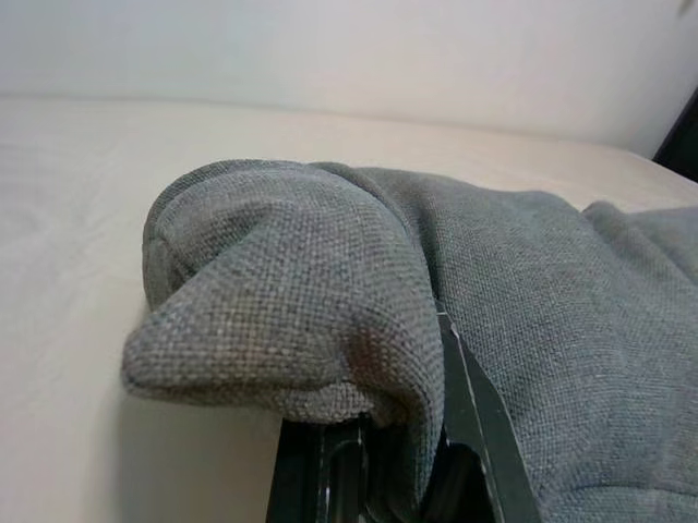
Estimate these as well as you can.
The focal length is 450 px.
> Please compute the straight-line distance between the point at (x=541, y=51) and the pillow at (x=360, y=317). Reply in plain English.
Just about 0.970m.
> Please tell me the depth of the point at (x=363, y=332) as seen from the camera. Reply in plain English.
I'd say 0.060m.
> Estimate how far from the lens the pillow at (x=360, y=317) is. Reply in plain English.
Somewhere near 0.060m.
> I'm trying to figure out how much farther back the point at (x=541, y=51) is than the point at (x=188, y=214). Any idea? Reply in plain English.
My estimate is 0.772m.
> Depth to the point at (x=336, y=240), please. Reply in plain English.
Its depth is about 0.064m.
> i need the depth for the point at (x=359, y=352)
Reply in plain English.
About 0.061m.
> Work out how far the point at (x=387, y=327) is from the camera's viewpoint. Reply in plain English.
0.061m or so.
